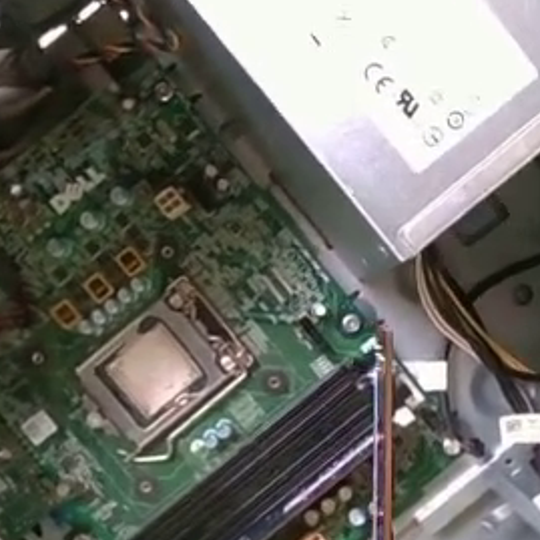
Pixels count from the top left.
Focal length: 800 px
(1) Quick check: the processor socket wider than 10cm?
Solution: no
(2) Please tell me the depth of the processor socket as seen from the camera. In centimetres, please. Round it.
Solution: 35cm
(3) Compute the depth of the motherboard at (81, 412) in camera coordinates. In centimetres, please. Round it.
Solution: 36cm
